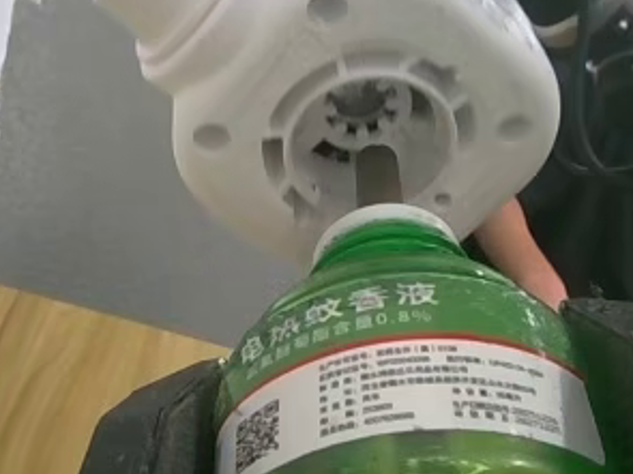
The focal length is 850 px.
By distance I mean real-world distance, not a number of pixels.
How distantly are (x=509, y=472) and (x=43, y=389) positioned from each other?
0.42m

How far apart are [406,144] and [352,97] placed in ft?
0.04

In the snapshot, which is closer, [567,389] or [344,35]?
[567,389]

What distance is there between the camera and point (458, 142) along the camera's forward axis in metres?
0.14

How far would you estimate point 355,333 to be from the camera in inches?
3.13

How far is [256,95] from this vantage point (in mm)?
126

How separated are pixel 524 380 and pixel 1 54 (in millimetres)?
705

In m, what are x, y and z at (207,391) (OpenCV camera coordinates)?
(-0.012, 0.017, 0.090)

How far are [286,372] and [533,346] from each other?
0.078 feet

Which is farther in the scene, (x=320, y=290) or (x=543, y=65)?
(x=543, y=65)

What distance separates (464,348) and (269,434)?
0.02 meters

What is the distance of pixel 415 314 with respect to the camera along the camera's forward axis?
80 mm

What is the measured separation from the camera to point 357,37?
0.12 meters

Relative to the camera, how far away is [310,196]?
14.1 cm

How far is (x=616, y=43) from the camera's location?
0.33 m

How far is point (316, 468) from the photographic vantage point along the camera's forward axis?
70 mm

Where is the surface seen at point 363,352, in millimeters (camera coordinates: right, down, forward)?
(5, 11, 77)

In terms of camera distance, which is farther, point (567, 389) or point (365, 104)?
point (365, 104)

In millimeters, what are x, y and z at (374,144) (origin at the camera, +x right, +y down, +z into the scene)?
(10, -15, 143)

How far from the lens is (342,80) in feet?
0.41

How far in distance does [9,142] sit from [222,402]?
0.72 meters
